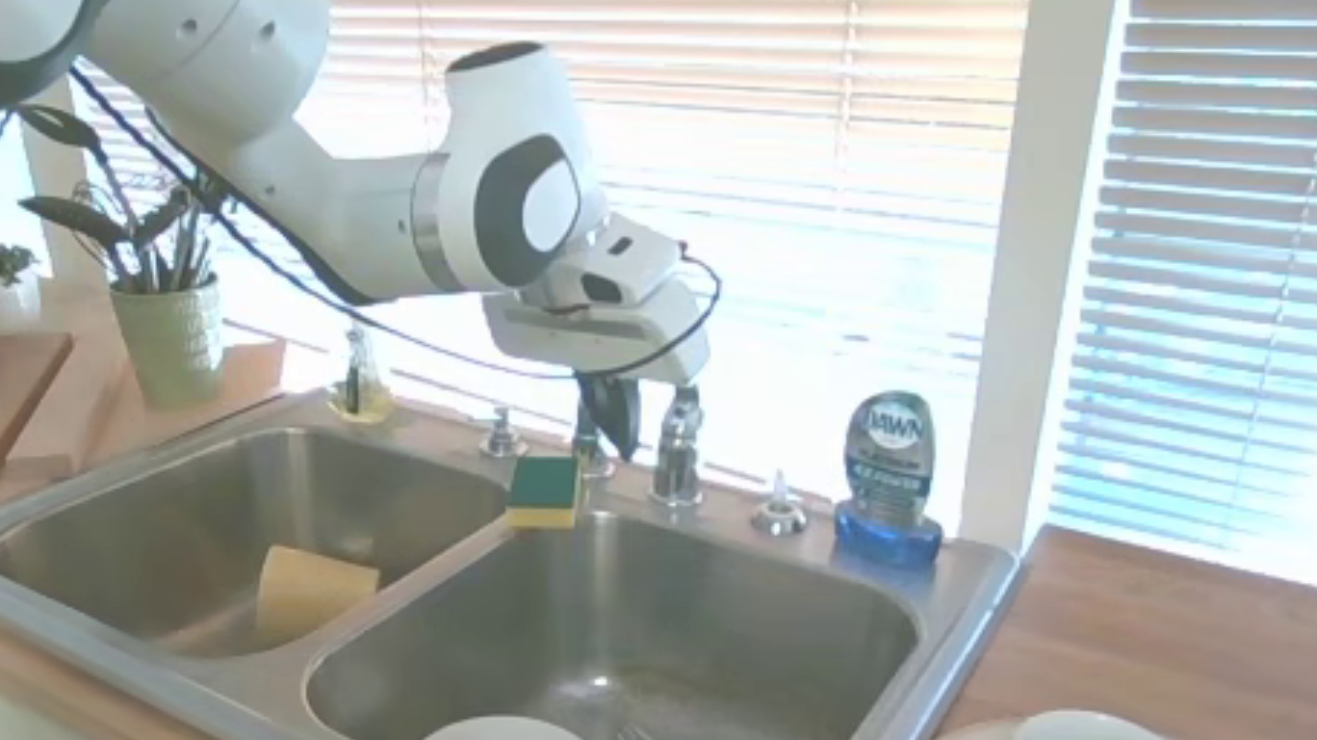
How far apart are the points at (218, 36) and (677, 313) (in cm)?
39.1
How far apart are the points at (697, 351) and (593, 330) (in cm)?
8.3
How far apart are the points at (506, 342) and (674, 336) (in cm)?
18.0
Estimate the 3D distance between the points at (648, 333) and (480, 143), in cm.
18.3
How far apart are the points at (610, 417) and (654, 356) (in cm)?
10.8
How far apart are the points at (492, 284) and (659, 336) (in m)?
0.140
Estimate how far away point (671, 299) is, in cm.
79.7
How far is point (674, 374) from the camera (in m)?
0.815
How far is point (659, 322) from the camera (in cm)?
78.9
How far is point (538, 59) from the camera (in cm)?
73.4
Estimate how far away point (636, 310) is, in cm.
78.8
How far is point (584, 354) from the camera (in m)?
0.870
